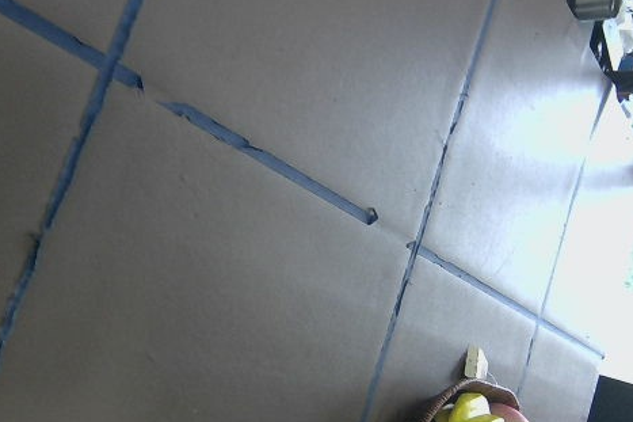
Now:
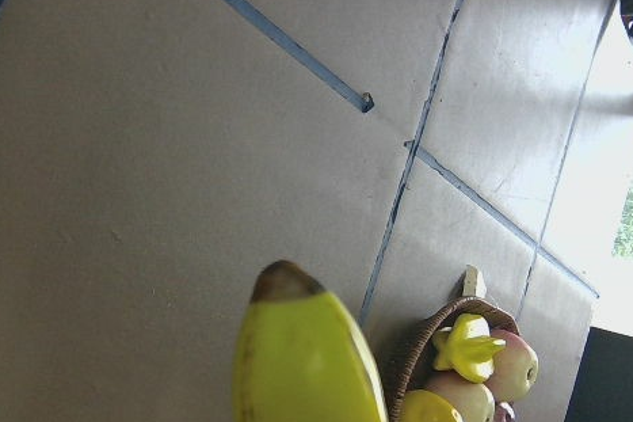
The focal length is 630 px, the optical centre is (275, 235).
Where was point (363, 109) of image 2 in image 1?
[368, 221]
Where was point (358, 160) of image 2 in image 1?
[363, 266]
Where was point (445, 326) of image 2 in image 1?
[447, 404]
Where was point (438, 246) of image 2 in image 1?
[439, 331]
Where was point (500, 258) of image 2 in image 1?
[501, 334]
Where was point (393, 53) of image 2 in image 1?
[395, 170]
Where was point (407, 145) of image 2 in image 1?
[409, 246]
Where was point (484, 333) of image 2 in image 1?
[484, 411]
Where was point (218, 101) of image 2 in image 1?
[240, 235]
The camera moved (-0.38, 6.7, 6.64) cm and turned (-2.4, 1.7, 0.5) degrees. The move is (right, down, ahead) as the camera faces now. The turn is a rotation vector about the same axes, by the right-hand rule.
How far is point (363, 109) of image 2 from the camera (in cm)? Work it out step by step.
Match in image 1: (368, 221)
Lens distortion: small
With the camera's turn undone = (368, 221) rotated by (2.4, -1.7, -0.5) degrees = (349, 194)
Disparity in y = 194 - 109 = 85 px
Pixels from centre = 194 - 235 = -41 px
Depth = (focal length * move down - pixels from centre * move ahead) / disparity = (630 * 6.7 - (-41) * 6.64) / 85 = (4221 - (-272.24)) / 85 = 4493.24 / 85 = 52.9 cm
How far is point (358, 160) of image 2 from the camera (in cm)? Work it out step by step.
Match in image 1: (363, 266)
Lens distortion: small
With the camera's turn undone = (363, 266) rotated by (2.4, -1.7, -0.5) degrees = (344, 239)
Disparity in y = 239 - 160 = 79 px
Pixels from centre = 239 - 235 = 4 px
Depth = (focal length * move down - pixels from centre * move ahead) / disparity = (630 * 6.7 - 4 * 6.64) / 79 = (4221 - 26.56) / 79 = 4194.44 / 79 = 53.1 cm
